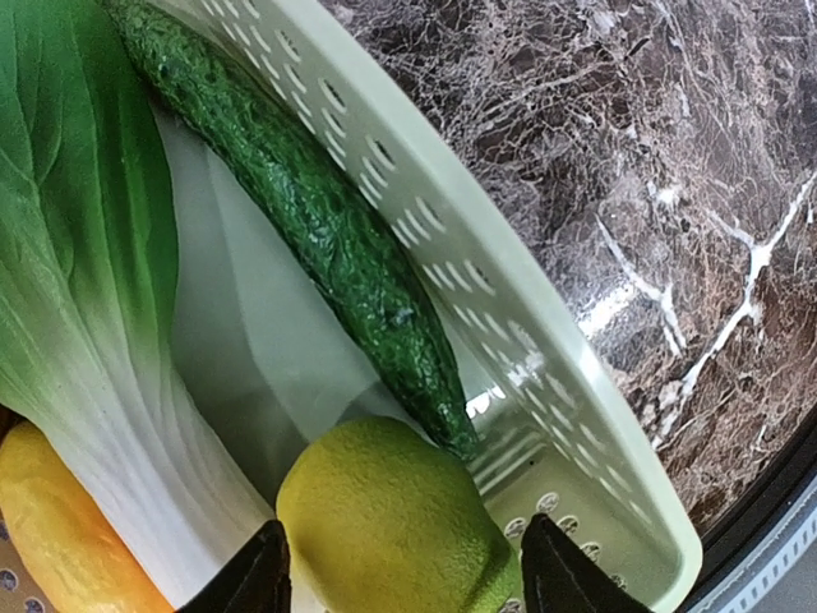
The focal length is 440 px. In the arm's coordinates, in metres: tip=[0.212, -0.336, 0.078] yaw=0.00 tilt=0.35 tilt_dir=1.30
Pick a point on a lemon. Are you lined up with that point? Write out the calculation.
Lemon: at (392, 533)
Where the gripper would land: (408, 540)
Offset right in the image ≈ -0.004 m
Offset up in the image ≈ 0.003 m
Image right, in the arm's axes = (cos(yaw), sin(yaw)) = (cos(0.00), sin(0.00)) = (1.000, 0.000)
Image up, in the arm's axes = (-sin(yaw), cos(yaw)) = (0.000, 1.000)
Move = offset right × image right + offset up × image up = -0.004 × (1.000, 0.000) + 0.003 × (0.000, 1.000) = (-0.004, 0.003) m
Goal = tip + move = (0.212, -0.336) + (-0.004, 0.003) = (0.208, -0.333) m
Length of the move = √((-0.004)² + 0.003²) = 0.005 m
Lined up (within 0.02 m)? 0.005 < 0.02, so yes
